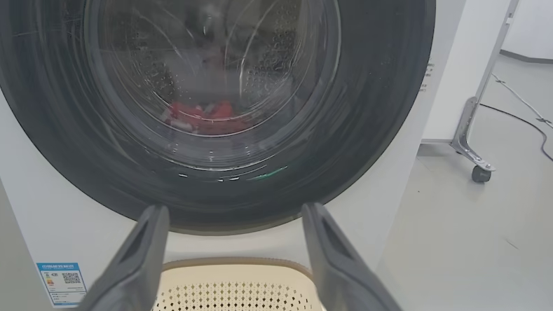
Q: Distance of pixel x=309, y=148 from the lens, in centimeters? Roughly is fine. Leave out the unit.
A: 46
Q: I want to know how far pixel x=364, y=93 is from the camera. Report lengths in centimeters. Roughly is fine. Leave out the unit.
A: 43
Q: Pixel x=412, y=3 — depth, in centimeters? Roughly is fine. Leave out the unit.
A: 38
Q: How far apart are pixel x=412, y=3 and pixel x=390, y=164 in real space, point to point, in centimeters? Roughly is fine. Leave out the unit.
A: 22
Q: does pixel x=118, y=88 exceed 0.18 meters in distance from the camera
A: Yes.
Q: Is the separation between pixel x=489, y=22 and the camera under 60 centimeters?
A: No.
